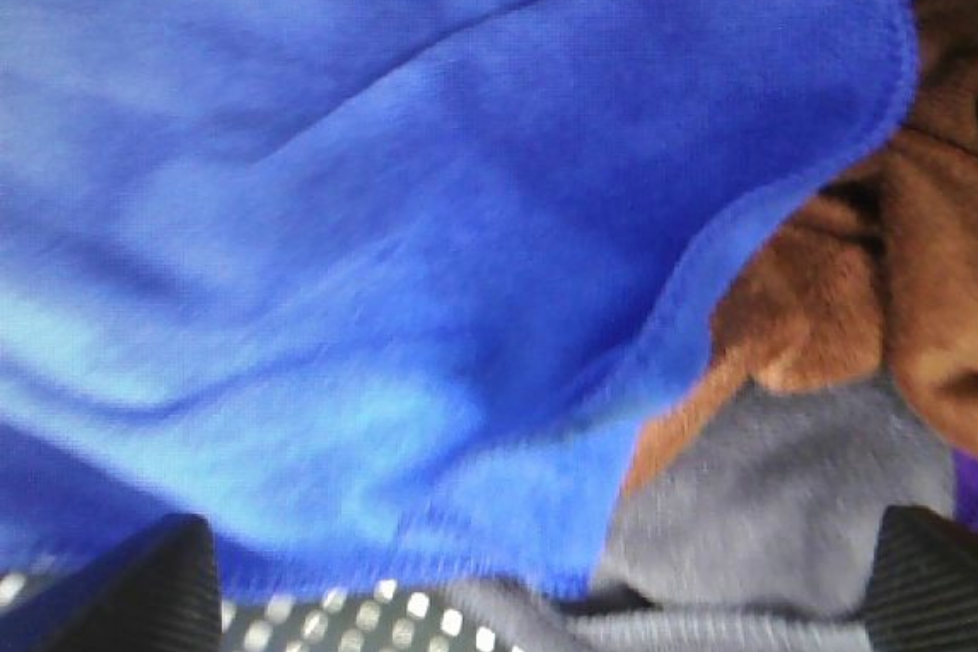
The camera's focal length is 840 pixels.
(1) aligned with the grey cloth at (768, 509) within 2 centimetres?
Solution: No
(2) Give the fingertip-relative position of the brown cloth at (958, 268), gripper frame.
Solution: Right by 8.1 centimetres, up by 2.9 centimetres and forward by 5.6 centimetres
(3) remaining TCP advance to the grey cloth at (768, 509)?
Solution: ~6.0 centimetres
